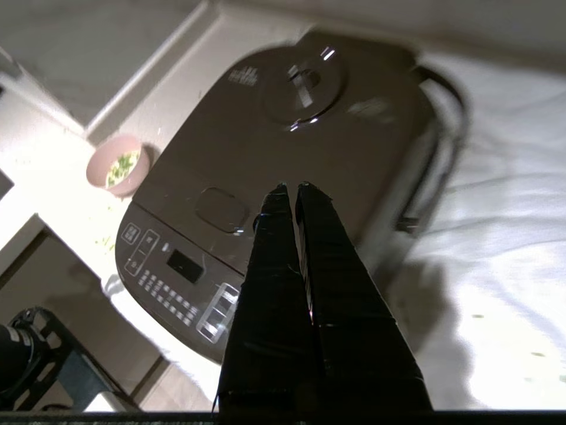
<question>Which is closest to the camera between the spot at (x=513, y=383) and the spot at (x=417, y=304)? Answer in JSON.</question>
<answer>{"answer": "spot at (x=513, y=383)"}</answer>
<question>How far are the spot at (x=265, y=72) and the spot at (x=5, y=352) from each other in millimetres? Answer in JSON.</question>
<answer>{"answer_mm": 494}</answer>
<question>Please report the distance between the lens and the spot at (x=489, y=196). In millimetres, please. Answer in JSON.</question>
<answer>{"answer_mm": 464}</answer>
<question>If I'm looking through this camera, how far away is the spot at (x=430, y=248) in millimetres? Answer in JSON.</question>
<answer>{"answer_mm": 455}</answer>
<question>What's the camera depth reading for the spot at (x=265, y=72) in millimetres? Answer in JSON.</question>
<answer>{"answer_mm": 420}</answer>
